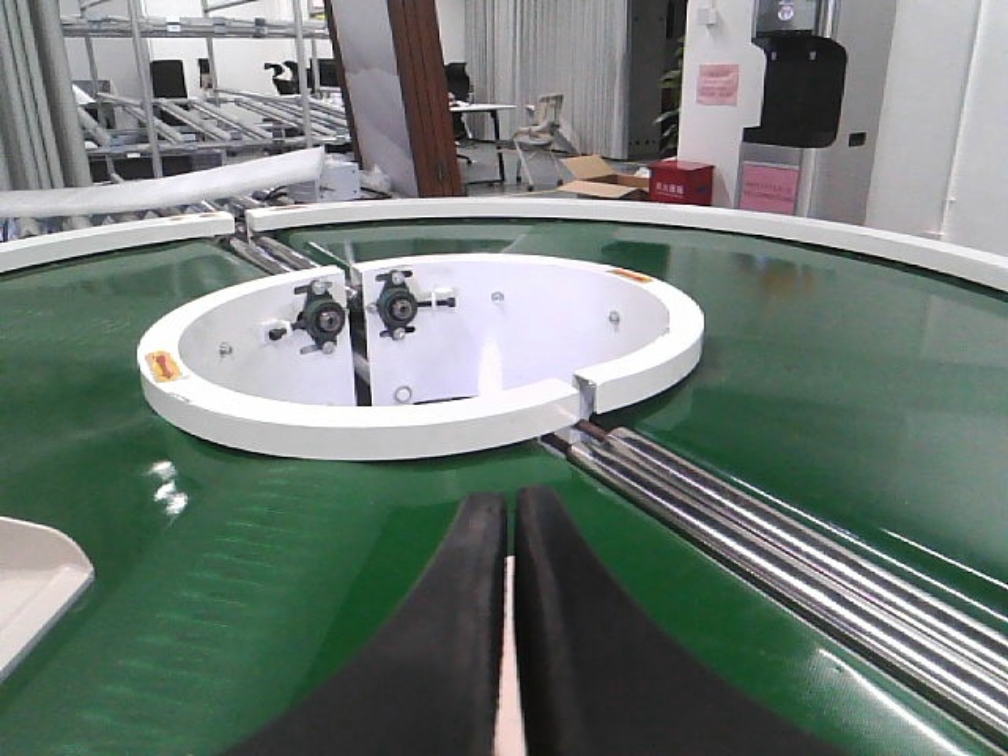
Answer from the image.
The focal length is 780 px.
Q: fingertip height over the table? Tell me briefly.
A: The fingertips are 25.2 centimeters off the table.
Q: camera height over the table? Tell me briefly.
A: The lens's height over the table is 32.3 centimeters.
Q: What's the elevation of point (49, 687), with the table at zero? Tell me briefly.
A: Point (49, 687) is 0.0 centimeters above the table.
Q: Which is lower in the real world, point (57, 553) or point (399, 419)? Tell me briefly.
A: The one that's lower is point (57, 553).
